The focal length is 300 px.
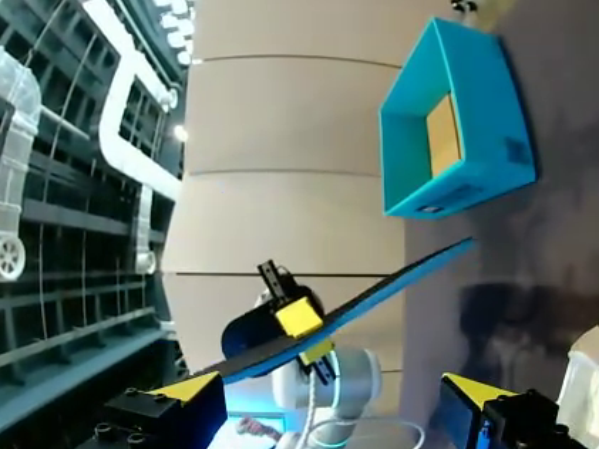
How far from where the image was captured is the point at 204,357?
5.912 feet

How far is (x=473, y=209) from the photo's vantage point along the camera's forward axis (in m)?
0.532

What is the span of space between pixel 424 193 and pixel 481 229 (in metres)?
0.142

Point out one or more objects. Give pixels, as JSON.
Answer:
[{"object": "insole", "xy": [406, 277]}]

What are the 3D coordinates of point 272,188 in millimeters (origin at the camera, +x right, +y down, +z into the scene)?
(-174, -233, 1905)

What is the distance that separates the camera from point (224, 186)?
1899mm

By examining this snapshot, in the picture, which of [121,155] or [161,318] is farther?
[161,318]

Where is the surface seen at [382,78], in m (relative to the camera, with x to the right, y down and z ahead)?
(0.522, -1.008, 1.810)

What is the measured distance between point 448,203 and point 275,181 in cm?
148.3

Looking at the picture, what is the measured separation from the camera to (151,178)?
537.8 cm

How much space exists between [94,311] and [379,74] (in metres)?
5.922

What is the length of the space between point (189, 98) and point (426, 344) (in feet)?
6.413

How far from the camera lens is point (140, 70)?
170.40 inches

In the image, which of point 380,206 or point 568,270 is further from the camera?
point 380,206

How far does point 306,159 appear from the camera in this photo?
6.424 ft

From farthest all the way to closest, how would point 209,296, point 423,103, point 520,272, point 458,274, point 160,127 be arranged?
point 160,127 > point 209,296 > point 423,103 > point 458,274 > point 520,272

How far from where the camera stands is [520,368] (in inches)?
13.21

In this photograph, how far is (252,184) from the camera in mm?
1919
